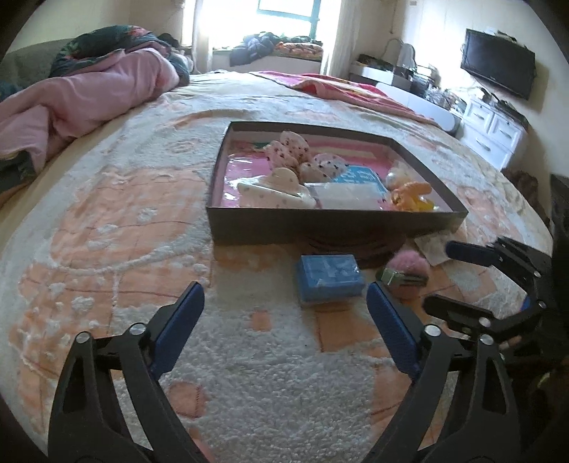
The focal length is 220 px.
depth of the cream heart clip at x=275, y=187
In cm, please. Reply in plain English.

The z-distance from the camera to the cream heart clip at x=275, y=187 is 21 centimetres.

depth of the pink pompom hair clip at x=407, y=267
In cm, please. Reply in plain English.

The z-distance from the camera to the pink pompom hair clip at x=407, y=267 is 14 centimetres.

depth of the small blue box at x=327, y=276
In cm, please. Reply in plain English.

The z-distance from the camera to the small blue box at x=327, y=276 is 14 centimetres.

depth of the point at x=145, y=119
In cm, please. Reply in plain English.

The z-distance from the camera to the point at x=145, y=119 is 42 centimetres.

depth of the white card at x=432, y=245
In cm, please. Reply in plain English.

The z-distance from the camera to the white card at x=432, y=245 is 20 centimetres.

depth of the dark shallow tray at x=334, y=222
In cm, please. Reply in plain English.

The z-distance from the camera to the dark shallow tray at x=334, y=222 is 18 centimetres.

